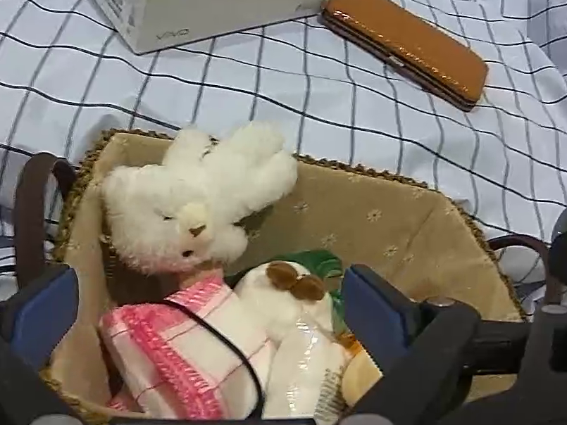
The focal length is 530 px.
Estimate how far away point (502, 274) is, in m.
0.25
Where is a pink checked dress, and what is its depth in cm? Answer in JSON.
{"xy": [179, 339], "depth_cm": 21.0}
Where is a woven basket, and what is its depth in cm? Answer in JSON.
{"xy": [391, 234], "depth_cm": 31.6}
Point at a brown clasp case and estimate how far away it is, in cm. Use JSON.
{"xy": [408, 51], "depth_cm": 38.4}
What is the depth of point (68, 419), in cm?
6.1
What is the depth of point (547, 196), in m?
0.35
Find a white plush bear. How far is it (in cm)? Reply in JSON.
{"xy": [187, 205], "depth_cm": 24.2}
